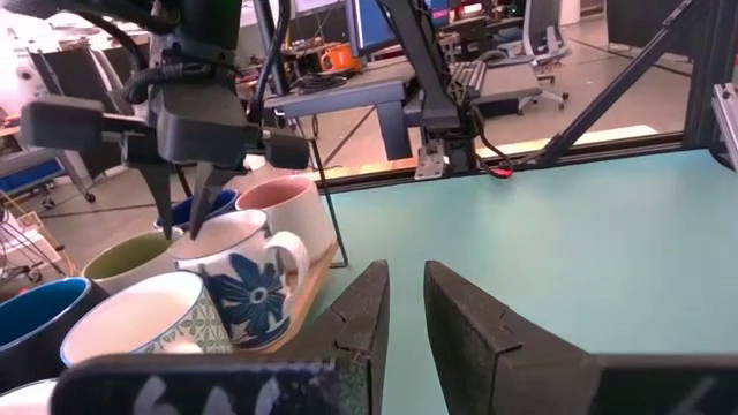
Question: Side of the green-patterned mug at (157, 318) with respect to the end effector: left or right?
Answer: left

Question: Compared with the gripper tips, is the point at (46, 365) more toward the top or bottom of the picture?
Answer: bottom

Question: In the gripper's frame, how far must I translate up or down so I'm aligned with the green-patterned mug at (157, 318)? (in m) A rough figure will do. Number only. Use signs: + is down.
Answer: 0.09

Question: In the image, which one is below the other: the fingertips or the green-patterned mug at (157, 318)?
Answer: the green-patterned mug at (157, 318)

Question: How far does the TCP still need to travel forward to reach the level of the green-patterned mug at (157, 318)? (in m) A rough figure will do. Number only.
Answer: 0.10

